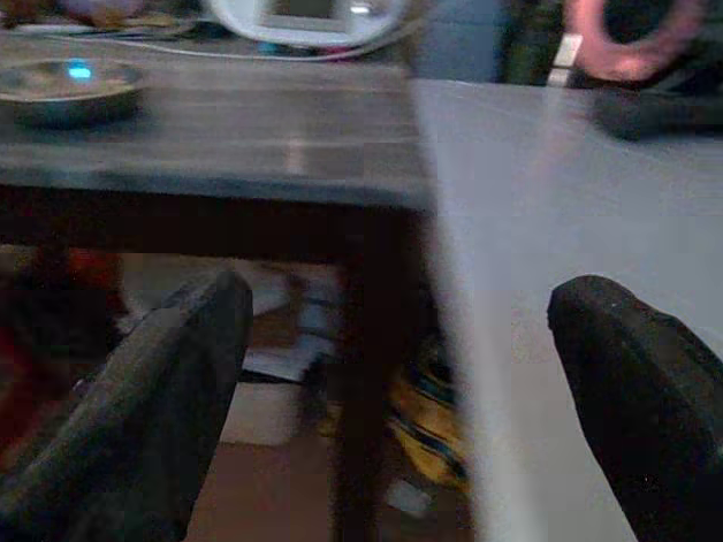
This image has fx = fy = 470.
Input: checking depth order, the point at (695, 348) or the point at (367, 13) nearer the camera?
Output: the point at (695, 348)
Input: what depth is the point at (167, 480) at
(Unit: inches) A rough figure will do.
Output: 3 in
Input: Tell me the distance from the camera to the point at (266, 344). (Unit: inches) A rough figure will do.
Output: 33 in
Input: Compute the depth of the point at (307, 359) in camera coordinates. (Unit: inches) A rough figure will do.
Output: 32 in
Input: Measure the point at (167, 480) to the point at (695, 348), straight line. (Unit: inches) A rough figure will do.
Output: 3 in
